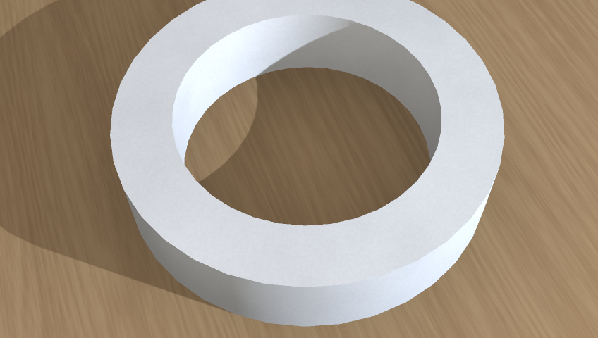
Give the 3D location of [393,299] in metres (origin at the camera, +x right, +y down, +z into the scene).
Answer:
(0.025, 0.035, 0.197)

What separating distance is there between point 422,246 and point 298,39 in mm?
88

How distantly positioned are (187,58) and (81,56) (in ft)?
0.176

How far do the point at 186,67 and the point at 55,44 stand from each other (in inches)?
2.60

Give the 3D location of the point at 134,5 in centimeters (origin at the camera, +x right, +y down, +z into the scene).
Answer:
(-6.0, -5.9, 27.0)

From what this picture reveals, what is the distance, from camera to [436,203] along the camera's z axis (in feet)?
0.631

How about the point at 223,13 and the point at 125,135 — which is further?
the point at 223,13

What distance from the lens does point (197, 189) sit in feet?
0.643

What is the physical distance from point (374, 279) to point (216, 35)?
9.3 cm

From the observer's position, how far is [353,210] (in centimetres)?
22.0

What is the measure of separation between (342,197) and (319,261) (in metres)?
0.042

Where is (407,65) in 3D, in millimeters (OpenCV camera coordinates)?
(33, -32, 228)

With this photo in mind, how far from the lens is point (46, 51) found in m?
0.258

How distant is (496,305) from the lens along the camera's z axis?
20.2cm

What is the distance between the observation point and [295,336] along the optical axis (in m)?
0.198

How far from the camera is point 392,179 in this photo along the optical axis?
0.741 feet

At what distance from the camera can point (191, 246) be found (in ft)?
0.611

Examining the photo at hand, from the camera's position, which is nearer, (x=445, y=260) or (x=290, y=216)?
(x=445, y=260)

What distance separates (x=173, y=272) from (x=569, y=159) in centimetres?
12.4

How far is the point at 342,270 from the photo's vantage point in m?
0.182
